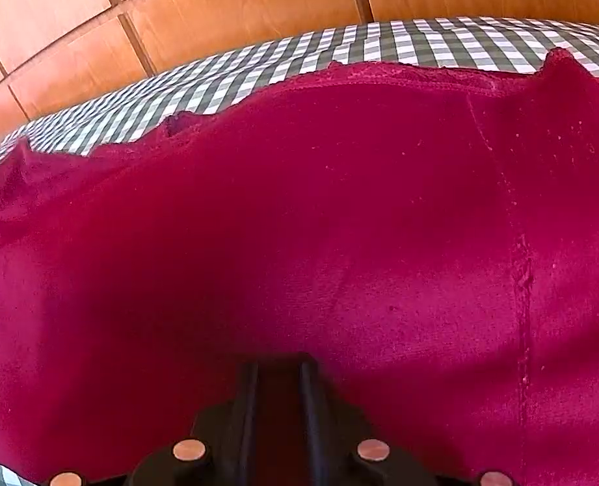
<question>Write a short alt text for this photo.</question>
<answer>Crimson fabric beneath a dark gripper</answer>
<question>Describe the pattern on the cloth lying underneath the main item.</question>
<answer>It has a dark and white gingham check.</answer>
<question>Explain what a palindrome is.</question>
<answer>A palindrome is a word or phrase that reads the same forwards and backwards.</answer>
<question>How far is the point at (582, 247) from me, looking through this camera? Report lengths in centimetres.</question>
<answer>10.6 cm</answer>
<question>Tell me the distance from the viewpoint to the small crimson fleece garment at (343, 259). Report lengths in centimetres.</question>
<answer>12.8 cm</answer>
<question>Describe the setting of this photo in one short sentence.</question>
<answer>A piece of fabric is spread over a checked cloth, with wooden panels behind it.</answer>
<question>How much further away from here is the point at (237, 227) than the point at (519, 424)? Report lengths in centimetres.</question>
<answer>5.9 cm</answer>
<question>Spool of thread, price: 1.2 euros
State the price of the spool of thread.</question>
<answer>1.2 euros</answer>
